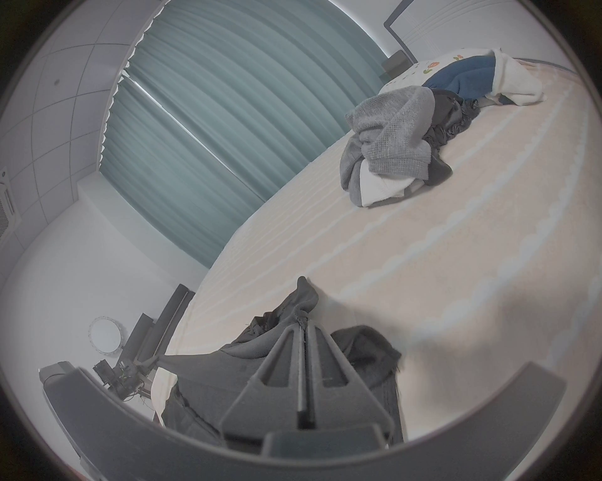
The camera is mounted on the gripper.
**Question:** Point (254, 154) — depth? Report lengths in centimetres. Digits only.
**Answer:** 129.0

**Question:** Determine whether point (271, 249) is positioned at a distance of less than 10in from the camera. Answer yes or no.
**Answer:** no

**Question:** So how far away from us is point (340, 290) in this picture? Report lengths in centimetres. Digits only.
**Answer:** 19.5

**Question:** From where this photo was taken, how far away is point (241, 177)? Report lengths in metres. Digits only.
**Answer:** 1.429

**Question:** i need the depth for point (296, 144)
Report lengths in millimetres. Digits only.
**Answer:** 1234

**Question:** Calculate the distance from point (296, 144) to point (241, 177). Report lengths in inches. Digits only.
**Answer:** 23.5

